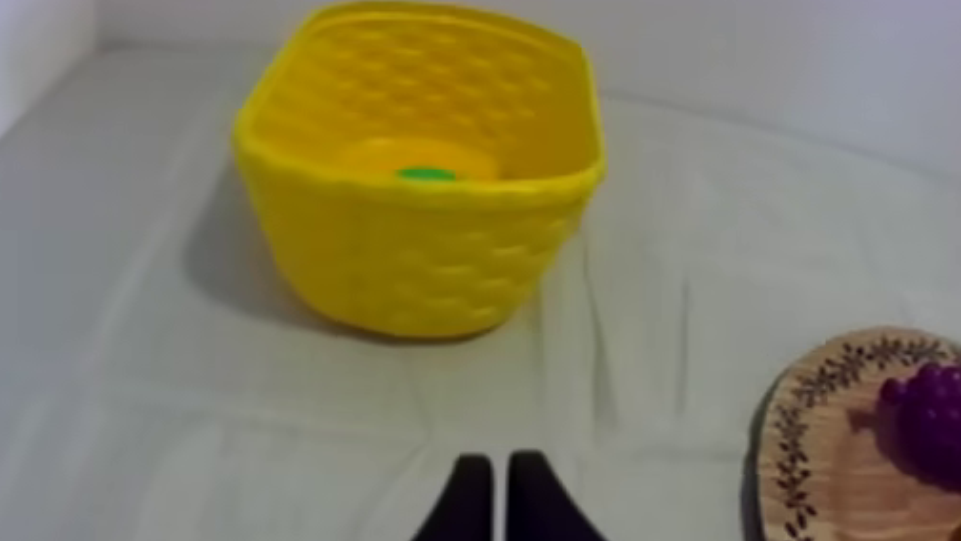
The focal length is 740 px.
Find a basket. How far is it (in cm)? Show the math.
Location: (422, 256)
Edge pixels: (235, 152), (595, 188)
Span in the image = √((595 - 235)² + (188 - 152)²) = 362 px
Physical span ≈ 18.2 cm
Depth = focal length · physical span / span in the image = 740 · 18.2 / 362 = 37.2 cm
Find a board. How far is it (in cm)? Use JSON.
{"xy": [824, 540], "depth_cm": 35.5}
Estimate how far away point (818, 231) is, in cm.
57.0
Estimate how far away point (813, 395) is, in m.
0.42
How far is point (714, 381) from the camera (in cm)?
43.8
